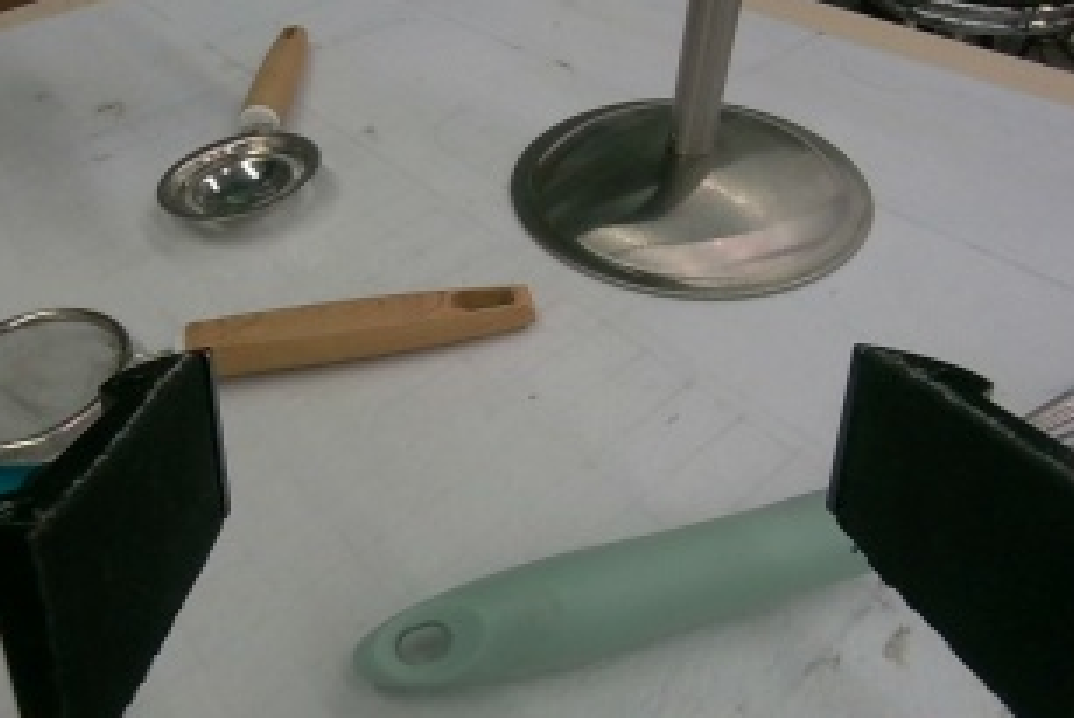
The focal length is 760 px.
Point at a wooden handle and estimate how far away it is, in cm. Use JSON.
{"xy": [351, 330], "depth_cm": 25.3}
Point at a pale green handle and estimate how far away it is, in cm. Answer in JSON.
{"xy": [589, 604], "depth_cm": 17.4}
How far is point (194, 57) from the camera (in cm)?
46.4
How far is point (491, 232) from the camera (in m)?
0.313
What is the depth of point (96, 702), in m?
0.066
